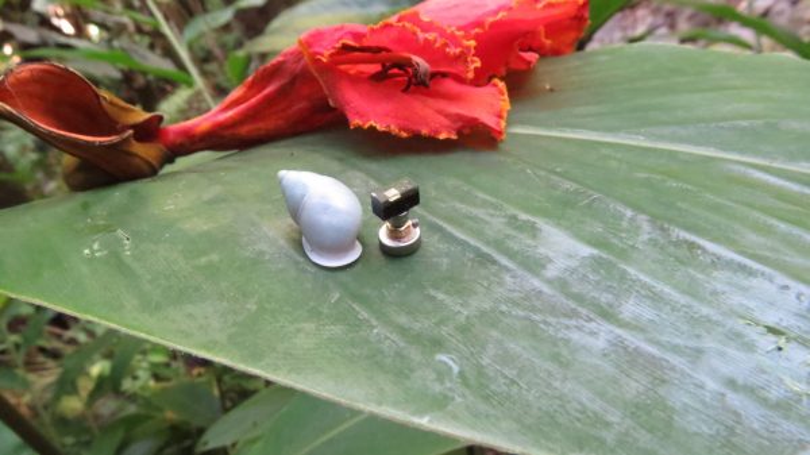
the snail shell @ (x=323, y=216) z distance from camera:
4 in
